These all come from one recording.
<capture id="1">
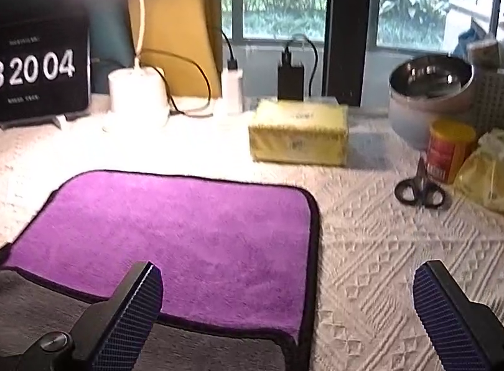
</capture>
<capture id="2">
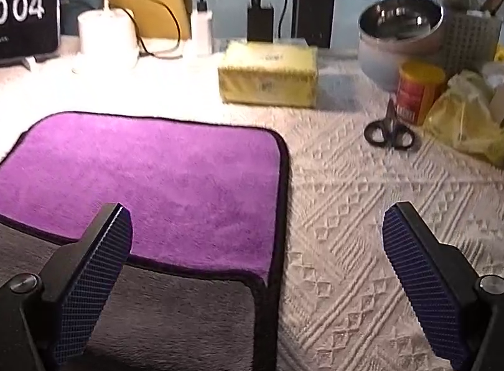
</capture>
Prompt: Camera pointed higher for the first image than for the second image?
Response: yes

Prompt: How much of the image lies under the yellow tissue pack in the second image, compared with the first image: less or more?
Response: more

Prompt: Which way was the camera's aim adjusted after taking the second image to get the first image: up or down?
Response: up

